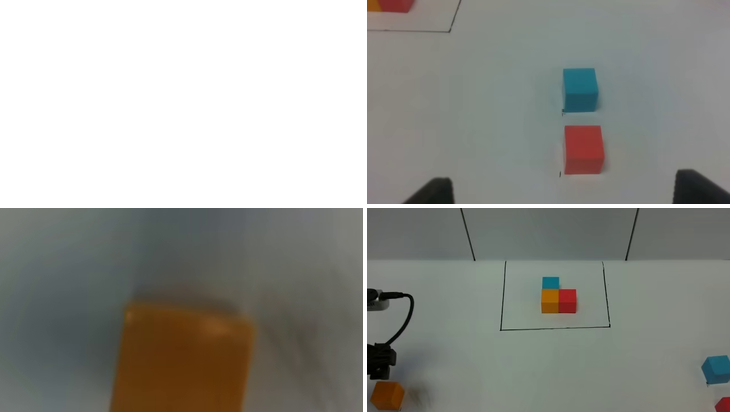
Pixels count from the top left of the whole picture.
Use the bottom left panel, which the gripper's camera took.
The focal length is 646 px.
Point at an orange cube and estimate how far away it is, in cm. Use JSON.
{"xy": [180, 376], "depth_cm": 21.6}
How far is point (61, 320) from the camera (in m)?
0.265
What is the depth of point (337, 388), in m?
0.254
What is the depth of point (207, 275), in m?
0.256
